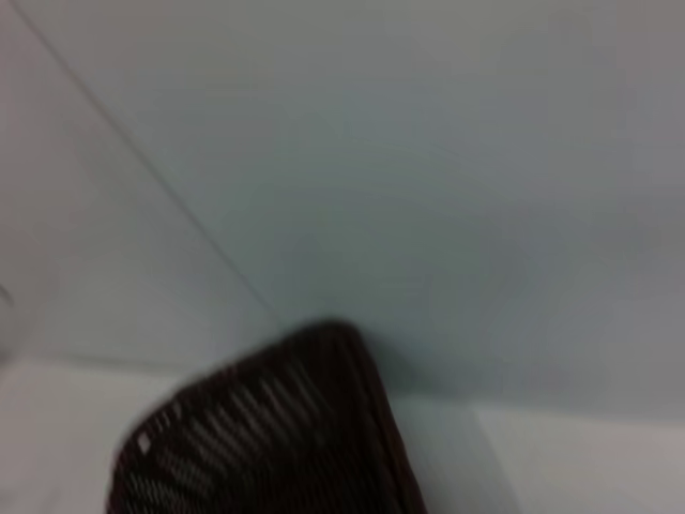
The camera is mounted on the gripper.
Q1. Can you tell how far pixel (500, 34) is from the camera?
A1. 257 mm.

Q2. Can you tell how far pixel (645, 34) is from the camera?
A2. 238 mm.

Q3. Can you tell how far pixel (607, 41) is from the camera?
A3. 245 mm.

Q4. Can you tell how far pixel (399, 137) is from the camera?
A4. 312 mm.

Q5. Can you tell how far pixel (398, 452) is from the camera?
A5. 388 mm.

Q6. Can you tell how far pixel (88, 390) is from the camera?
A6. 736 mm.

